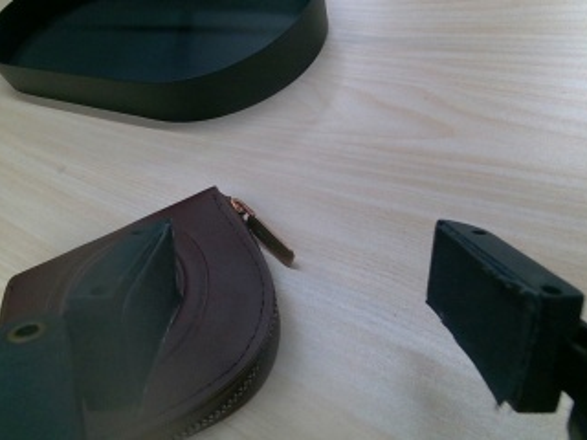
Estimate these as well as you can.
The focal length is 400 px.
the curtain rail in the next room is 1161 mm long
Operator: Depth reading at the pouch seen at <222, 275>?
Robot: Relative to the camera, the pouch seen at <222, 275> sits at a depth of 14.3 centimetres.
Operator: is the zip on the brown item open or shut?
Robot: it looks zipped shut.
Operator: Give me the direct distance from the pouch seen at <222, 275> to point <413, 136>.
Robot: distance from the pouch seen at <222, 275> to point <413, 136> is roughly 11.5 centimetres
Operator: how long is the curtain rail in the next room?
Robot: 1161 mm
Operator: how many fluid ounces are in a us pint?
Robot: 16 fluid ounces
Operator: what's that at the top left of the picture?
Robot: a black tray with rounded corners
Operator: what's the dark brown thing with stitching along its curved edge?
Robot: it's a brown leather-look zip wallet or pouch.
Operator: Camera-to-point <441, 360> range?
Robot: The range from the camera to point <441, 360> is 13.7 centimetres.
